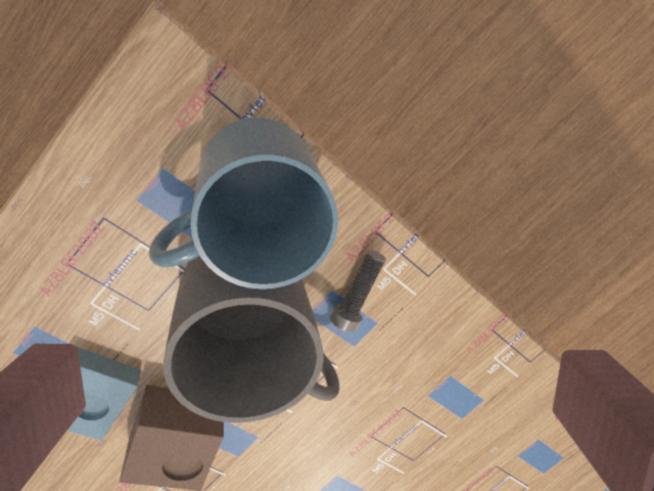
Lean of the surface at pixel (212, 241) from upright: 0°
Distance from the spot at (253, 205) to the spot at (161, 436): 0.192 m
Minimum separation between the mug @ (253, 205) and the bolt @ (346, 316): 0.061 m
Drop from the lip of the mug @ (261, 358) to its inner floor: 0.081 m
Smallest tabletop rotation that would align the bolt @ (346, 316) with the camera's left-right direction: 67°
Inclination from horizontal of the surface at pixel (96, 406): 0°
